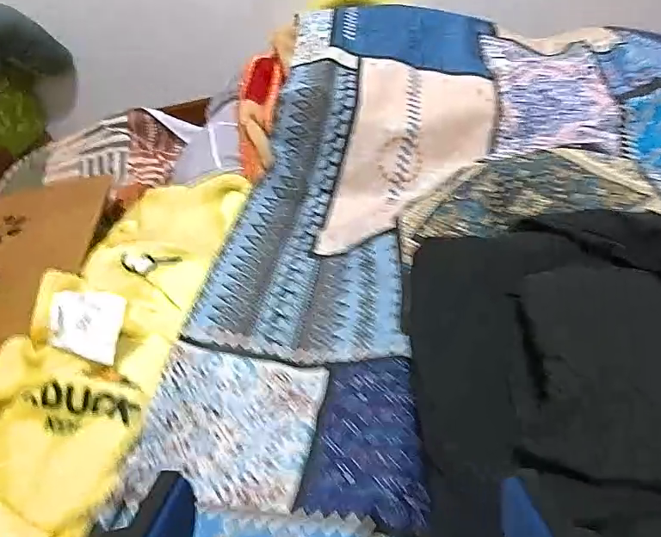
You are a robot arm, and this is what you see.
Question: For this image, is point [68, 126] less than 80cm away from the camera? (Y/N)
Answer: N

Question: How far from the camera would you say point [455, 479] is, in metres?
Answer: 0.255m

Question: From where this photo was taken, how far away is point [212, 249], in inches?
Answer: 19.7in

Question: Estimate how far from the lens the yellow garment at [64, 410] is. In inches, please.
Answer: 12.6in

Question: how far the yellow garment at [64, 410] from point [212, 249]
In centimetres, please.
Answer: 22.2cm

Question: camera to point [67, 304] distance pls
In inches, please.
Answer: 14.9in

